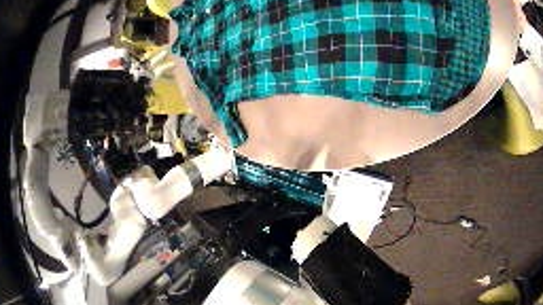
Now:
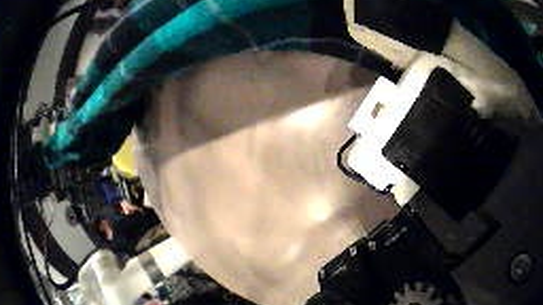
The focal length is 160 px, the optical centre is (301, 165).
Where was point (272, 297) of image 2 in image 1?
[321, 157]
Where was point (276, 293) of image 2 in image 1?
[326, 145]
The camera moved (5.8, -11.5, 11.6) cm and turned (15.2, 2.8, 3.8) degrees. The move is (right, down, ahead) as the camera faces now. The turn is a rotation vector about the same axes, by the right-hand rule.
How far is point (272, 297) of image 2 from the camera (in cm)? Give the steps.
Same point in image 1: (321, 157)
Lens distortion: too large to triangulate
Depth ≈ 16.3 cm
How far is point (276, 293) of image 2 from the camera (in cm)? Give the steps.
Same point in image 1: (326, 145)
Lens distortion: too large to triangulate
Depth ≈ 15.5 cm
